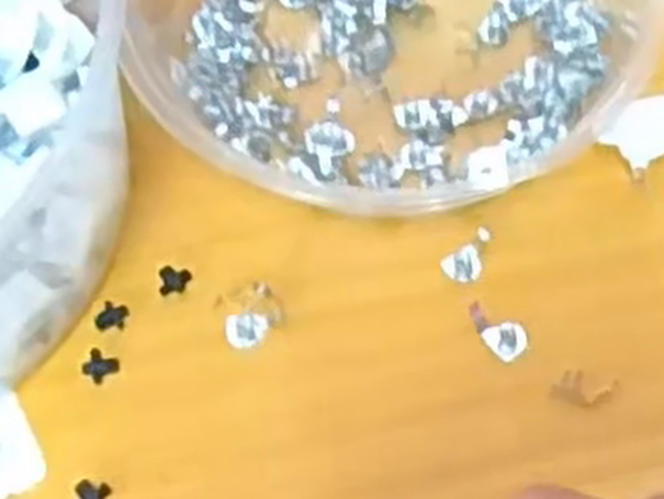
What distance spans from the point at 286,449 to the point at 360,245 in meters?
0.071

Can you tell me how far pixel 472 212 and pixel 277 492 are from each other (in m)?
0.110

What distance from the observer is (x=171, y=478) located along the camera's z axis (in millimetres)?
373

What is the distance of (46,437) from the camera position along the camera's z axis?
379 mm

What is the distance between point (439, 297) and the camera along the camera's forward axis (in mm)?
388

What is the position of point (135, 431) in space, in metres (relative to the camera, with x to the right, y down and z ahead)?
(-0.060, 0.056, 0.380)

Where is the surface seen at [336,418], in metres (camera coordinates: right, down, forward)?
(0.002, 0.052, 0.378)

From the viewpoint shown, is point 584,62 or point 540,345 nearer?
point 540,345

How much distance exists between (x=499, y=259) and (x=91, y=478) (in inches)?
5.63

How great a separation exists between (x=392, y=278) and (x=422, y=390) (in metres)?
0.039

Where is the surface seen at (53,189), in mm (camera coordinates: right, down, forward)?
(-87, -19, 390)

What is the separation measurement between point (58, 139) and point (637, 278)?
19.1 cm

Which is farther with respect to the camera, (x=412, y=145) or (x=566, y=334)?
(x=412, y=145)

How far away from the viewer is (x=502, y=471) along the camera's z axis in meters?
0.361

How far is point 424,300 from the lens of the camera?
38.8cm

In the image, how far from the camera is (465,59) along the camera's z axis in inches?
16.80

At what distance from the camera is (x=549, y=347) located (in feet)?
1.227

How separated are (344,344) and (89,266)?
85 millimetres

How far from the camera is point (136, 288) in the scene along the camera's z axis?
0.398 metres

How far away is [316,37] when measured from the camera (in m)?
0.437

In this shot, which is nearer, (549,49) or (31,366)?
(31,366)
